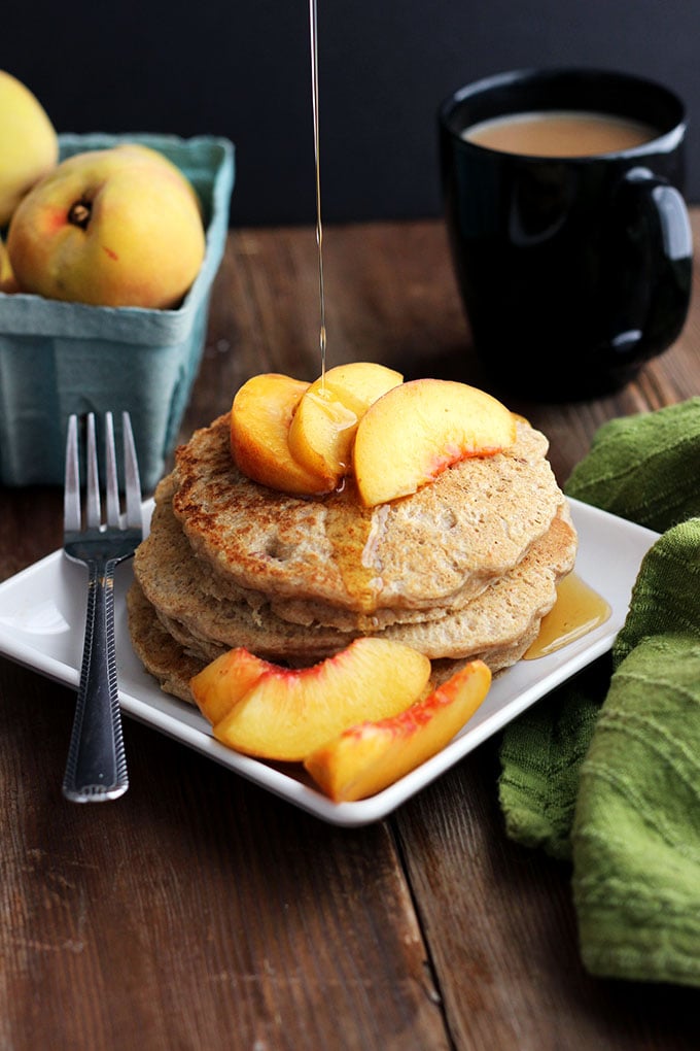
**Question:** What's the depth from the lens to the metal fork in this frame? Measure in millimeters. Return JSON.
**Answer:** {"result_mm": 534}

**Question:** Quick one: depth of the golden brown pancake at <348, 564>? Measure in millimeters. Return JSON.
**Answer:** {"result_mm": 526}

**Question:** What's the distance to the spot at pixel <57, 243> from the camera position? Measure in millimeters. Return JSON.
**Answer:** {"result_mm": 650}

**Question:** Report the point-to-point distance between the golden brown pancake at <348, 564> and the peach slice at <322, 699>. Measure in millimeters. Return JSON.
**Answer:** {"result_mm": 45}

